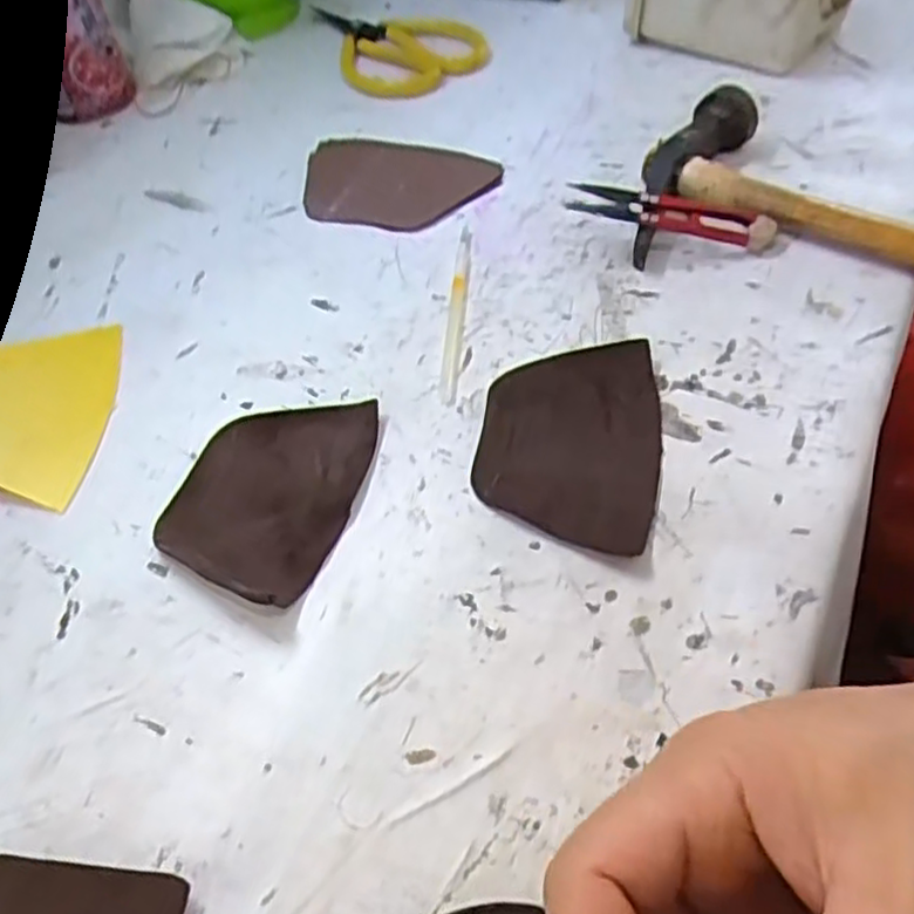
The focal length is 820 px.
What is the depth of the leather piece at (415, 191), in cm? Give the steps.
Opposite edges: (308, 160), (500, 183)
Actual size across the line of sight: about 11.5 cm
Apparent size = sqrt((500 - 308)^2 + (183 - 160)^2) = 193 px
Distance = focal length * actual size / apparent size = 820 * 11.5 / 193 = 48.9 cm
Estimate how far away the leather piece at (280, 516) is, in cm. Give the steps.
Opposite edges: (373, 398), (248, 601)
Actual size across the line of sight: about 9.7 cm
Apparent size = sqrt((373 - 248)^2 + (601 - 398)^2) = 238 px
Distance = focal length * actual size / apparent size = 820 * 9.7 / 238 = 33.4 cm
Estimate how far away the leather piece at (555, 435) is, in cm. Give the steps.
Opposite edges: (619, 341), (619, 557)
Actual size across the line of sight: about 8.9 cm
Apparent size = 557 - 341 = 216 px
Distance = focal length * actual size / apparent size = 820 * 8.9 / 216 = 33.8 cm
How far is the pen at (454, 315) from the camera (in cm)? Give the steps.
Opposite edges: (467, 225), (446, 404)
Actual size across the line of sight: about 9.0 cm
Apparent size = sqrt((467 - 446)^2 + (404 - 225)^2) = 180 px
Distance = focal length * actual size / apparent size = 820 * 9.0 / 180 = 41.0 cm
